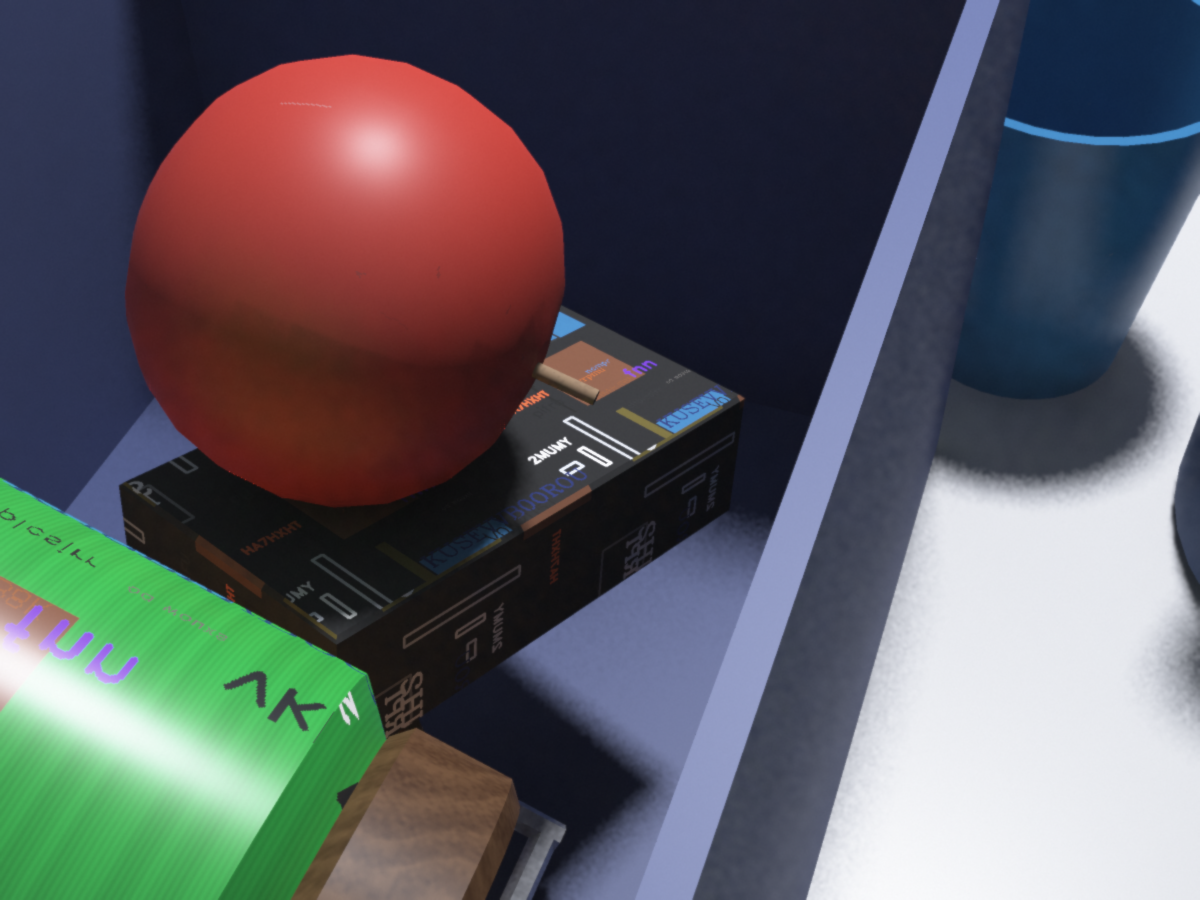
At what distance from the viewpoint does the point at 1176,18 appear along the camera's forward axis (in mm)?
385

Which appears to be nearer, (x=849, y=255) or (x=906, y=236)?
(x=906, y=236)

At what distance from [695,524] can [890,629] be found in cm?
8.9

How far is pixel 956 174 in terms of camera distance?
0.744 ft

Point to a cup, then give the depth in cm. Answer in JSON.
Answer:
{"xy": [1081, 193], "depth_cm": 35.2}

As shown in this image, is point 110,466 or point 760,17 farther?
point 110,466

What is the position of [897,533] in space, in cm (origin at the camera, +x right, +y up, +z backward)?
(5.9, -1.7, -31.3)

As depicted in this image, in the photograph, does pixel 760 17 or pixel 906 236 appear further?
pixel 760 17

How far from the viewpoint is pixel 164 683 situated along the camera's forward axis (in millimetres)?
139

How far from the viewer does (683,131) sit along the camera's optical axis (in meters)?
0.356

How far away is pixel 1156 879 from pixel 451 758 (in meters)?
0.213

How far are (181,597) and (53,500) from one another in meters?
0.245

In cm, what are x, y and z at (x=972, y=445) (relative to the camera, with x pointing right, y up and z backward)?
(9.5, 0.1, -40.1)

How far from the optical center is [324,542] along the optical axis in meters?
0.242

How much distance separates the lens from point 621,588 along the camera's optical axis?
1.200 feet

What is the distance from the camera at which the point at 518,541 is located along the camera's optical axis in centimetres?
24.9

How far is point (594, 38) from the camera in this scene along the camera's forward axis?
0.347m

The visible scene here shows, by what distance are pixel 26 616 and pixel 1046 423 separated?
31.5 centimetres
